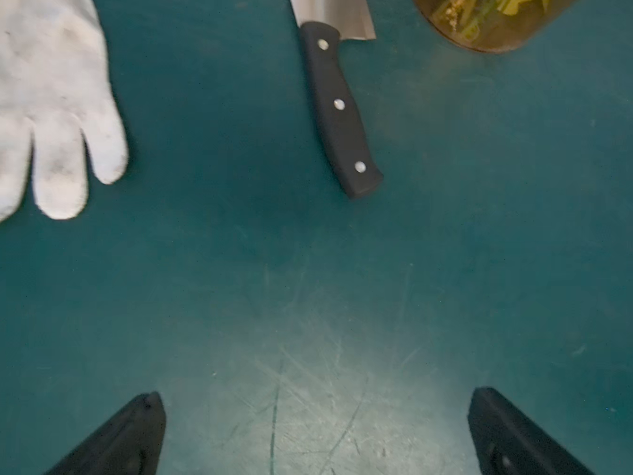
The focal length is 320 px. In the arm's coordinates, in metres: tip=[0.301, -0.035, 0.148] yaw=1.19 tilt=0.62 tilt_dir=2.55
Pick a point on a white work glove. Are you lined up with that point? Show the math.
White work glove: at (10, 24)
Spot straight below the gripper: (291, 310)
Offset right in the image ~ -0.199 m
Offset up in the image ~ 0.188 m
Image right, in the arm's axes = (cos(yaw), sin(yaw)) = (cos(1.19), sin(1.19)) = (0.372, 0.928)
Image up, in the arm's axes = (-sin(yaw), cos(yaw)) = (-0.928, 0.372)
Move = offset right * image right + offset up * image up = -0.199 * (0.372, 0.928) + 0.188 * (-0.928, 0.372) = (-0.248, -0.115) m
Goal = tip + move = (0.301, -0.035) + (-0.248, -0.115) = (0.053, -0.150) m
Distance to move = sqrt((-0.248)**2 + (-0.115)**2) = 0.273 m
Lined up (within 0.02 m)? 0.273 >= 0.02, so no
